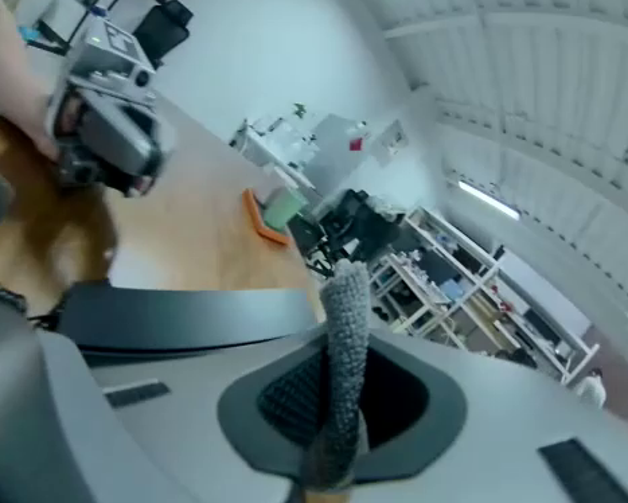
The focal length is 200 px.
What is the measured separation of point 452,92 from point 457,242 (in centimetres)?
257.7

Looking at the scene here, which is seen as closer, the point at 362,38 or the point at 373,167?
the point at 362,38

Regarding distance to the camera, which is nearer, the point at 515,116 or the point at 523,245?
the point at 515,116

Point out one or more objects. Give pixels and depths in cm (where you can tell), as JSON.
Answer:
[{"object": "black desk phone", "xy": [116, 135]}, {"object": "grey knitted cloth", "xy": [347, 326], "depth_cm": 8.5}]

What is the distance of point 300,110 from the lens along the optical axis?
1.707 meters

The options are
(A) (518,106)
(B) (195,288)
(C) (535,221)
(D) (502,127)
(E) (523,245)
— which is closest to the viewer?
(B) (195,288)

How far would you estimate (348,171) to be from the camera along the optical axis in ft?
8.180

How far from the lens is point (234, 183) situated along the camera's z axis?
21.21 inches

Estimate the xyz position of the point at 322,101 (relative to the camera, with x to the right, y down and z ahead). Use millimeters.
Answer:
(42, -1839, 2108)

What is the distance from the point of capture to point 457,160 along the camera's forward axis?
2.809 meters

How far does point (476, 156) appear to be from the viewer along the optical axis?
2.282 m

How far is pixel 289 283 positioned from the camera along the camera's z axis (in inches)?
16.17

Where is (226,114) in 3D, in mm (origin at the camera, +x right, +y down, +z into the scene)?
(-1047, -1494, 1952)

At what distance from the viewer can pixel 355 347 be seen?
0.085m

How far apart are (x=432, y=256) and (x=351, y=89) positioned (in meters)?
2.699

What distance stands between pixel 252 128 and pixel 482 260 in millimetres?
3820

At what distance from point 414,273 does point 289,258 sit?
277.7 centimetres

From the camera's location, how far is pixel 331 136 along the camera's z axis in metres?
2.176
